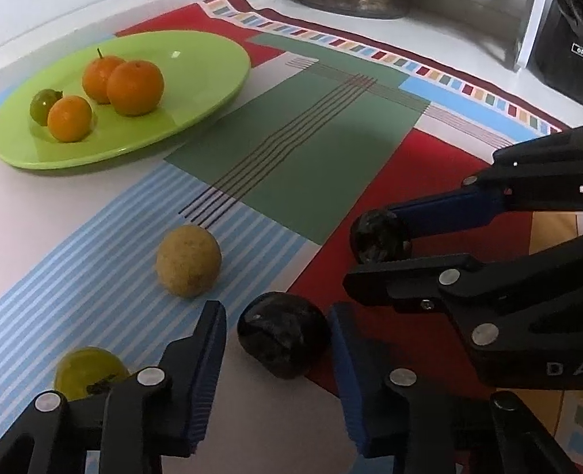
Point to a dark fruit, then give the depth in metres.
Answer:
(284, 341), 0.108 metres

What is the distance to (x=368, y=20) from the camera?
41.3 cm

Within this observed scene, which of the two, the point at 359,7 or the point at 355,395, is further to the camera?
the point at 359,7

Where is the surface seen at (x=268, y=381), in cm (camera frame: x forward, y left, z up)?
(12.0, 0.8, -5.2)

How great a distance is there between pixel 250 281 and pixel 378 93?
196 mm

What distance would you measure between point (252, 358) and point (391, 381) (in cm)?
6.4

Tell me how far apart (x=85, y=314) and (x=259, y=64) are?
0.816ft

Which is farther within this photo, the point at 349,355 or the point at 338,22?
the point at 338,22

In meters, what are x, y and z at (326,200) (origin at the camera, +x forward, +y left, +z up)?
(0.180, -0.018, 0.019)

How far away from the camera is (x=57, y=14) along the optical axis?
0.811 feet

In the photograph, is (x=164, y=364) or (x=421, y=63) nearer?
(x=164, y=364)

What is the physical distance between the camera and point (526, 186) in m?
0.119

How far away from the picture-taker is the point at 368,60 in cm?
30.6

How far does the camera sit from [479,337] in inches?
2.97

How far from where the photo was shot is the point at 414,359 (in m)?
0.127

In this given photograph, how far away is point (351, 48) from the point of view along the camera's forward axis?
324 mm

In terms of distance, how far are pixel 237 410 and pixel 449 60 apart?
39.5 cm

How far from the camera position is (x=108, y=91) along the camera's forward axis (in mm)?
196
